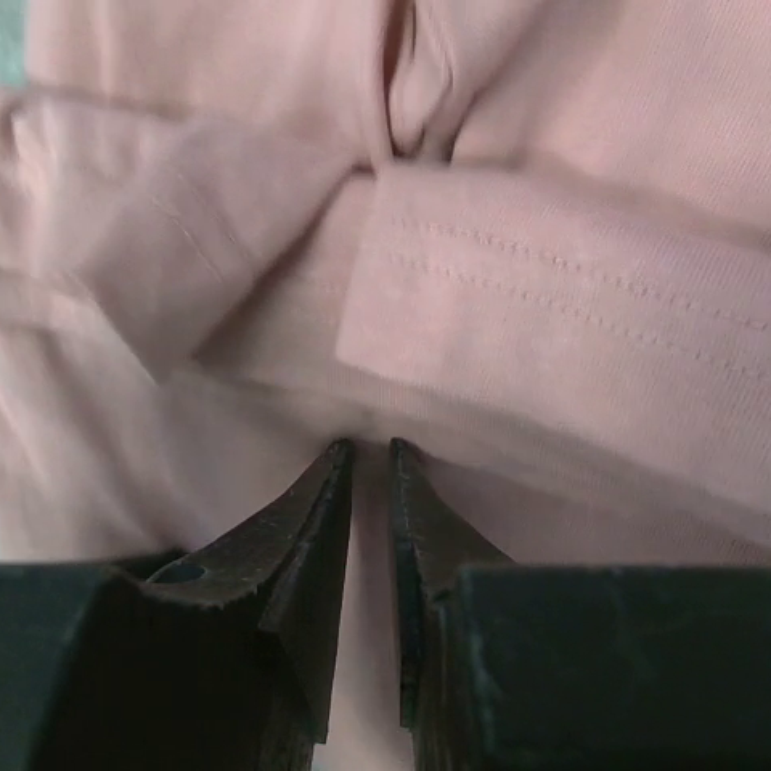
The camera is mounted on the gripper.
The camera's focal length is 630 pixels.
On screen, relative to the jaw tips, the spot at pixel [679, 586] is lower.
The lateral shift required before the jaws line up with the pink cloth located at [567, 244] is 0.03 metres to the right.
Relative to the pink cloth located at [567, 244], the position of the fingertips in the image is lower.
